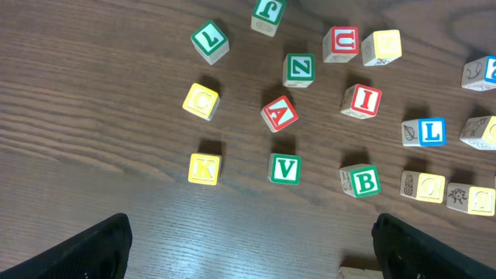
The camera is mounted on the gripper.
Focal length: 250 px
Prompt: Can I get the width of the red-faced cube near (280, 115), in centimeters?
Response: 3.2cm

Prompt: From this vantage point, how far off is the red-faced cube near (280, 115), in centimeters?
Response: 26.7cm

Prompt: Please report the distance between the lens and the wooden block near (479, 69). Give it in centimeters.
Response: 28.6cm

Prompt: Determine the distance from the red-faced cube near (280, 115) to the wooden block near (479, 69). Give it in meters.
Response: 0.239m

